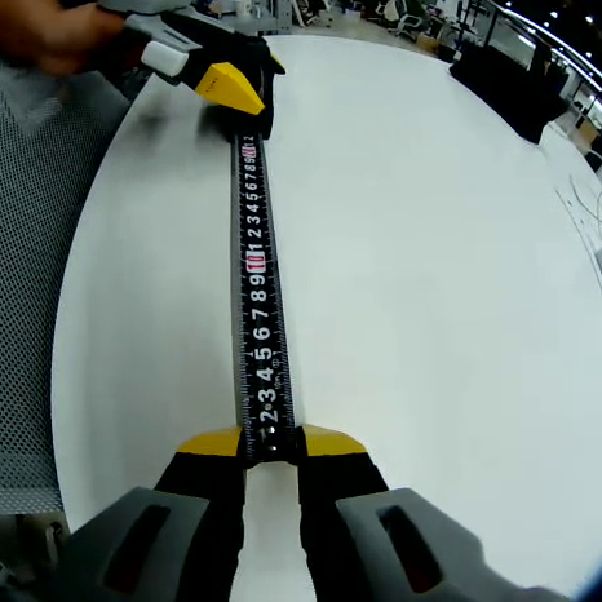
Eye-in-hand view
Input: What's the minimum gripper opening that fits around the black tape measure near (x=262, y=370)?
Output: The estimated width of the black tape measure near (x=262, y=370) is 0.9 inches.
